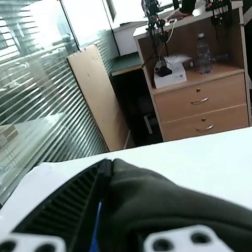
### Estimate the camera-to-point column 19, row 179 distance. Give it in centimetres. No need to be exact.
78 cm.

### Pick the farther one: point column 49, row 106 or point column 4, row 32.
Point column 49, row 106.

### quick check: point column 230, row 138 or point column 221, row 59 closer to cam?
Point column 230, row 138.

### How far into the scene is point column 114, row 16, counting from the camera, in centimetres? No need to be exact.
213 cm.

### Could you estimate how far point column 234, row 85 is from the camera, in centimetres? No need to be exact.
135 cm.

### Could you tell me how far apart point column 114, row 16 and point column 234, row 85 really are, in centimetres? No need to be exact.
130 cm.

